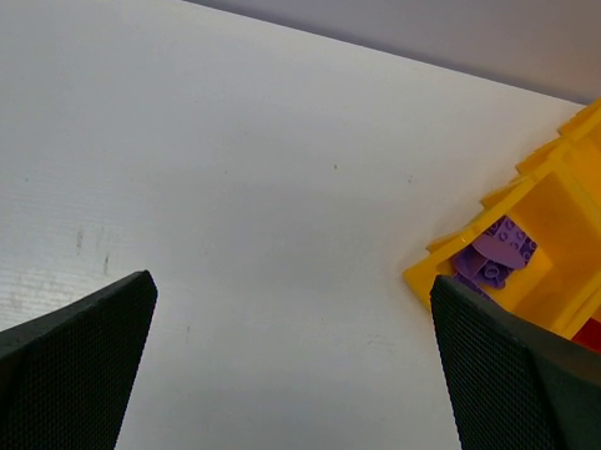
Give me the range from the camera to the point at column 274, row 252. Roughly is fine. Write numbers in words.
Seventeen inches.
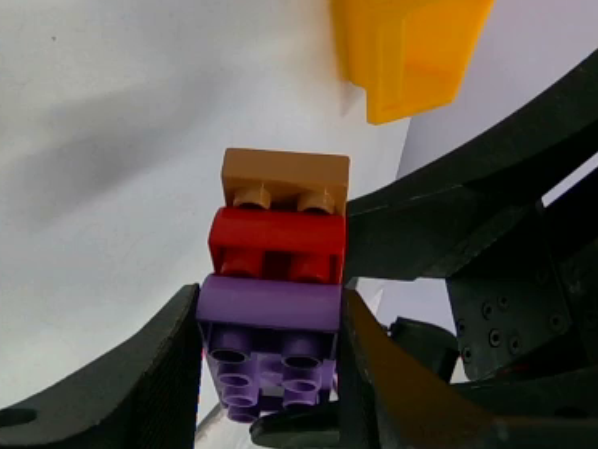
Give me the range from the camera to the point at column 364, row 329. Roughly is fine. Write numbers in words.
Four inches.
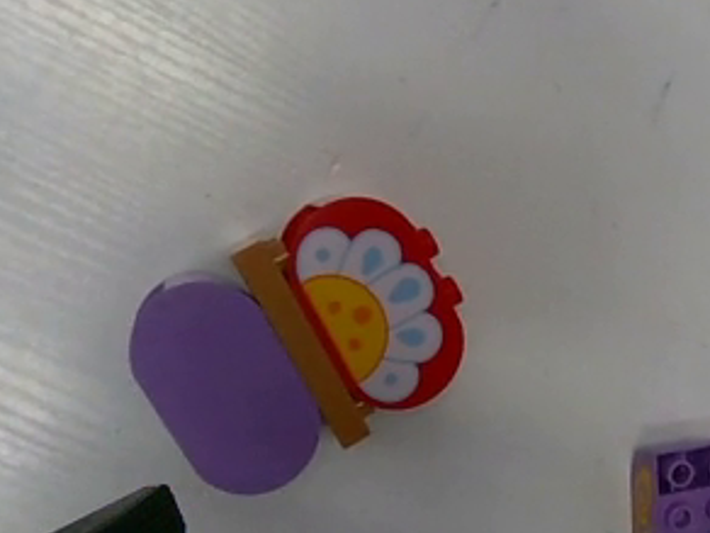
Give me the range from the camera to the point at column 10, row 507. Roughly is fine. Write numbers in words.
Eleven inches.
